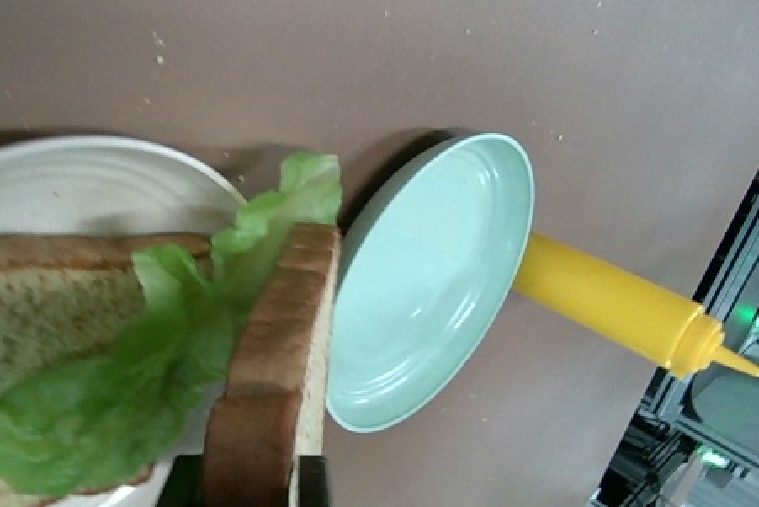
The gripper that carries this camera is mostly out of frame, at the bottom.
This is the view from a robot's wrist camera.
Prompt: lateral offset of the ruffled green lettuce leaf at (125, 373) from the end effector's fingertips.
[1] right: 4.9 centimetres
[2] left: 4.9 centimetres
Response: [2]

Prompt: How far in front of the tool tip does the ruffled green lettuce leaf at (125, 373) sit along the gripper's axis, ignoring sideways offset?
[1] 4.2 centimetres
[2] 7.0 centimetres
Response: [2]

